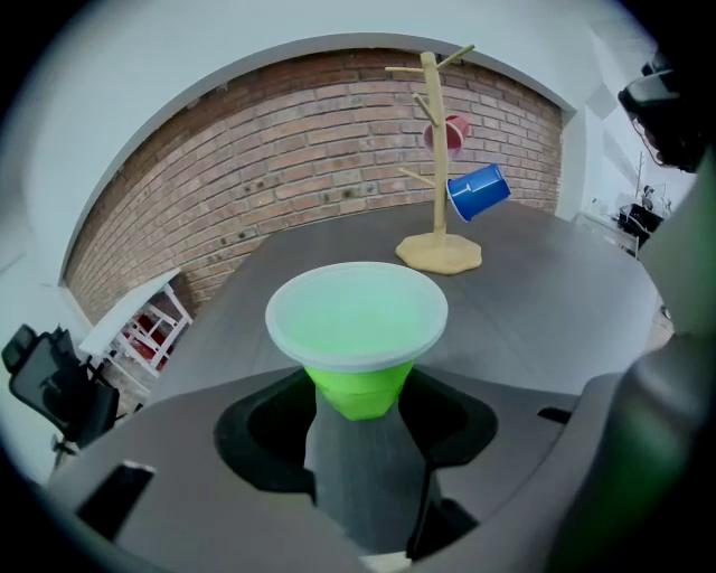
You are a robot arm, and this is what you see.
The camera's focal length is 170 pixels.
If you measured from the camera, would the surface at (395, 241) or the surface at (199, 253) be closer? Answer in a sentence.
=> The surface at (395, 241) is nearer.
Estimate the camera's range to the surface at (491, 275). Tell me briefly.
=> Around 22.1 cm.
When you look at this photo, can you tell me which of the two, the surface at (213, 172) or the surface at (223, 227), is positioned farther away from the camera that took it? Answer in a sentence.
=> It's the surface at (223, 227).
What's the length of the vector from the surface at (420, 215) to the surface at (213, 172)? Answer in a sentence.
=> The distance is about 87.0 cm.
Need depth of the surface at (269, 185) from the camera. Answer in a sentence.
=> Its depth is about 59.8 cm.
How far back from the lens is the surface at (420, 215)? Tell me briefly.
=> Roughly 53.6 cm.
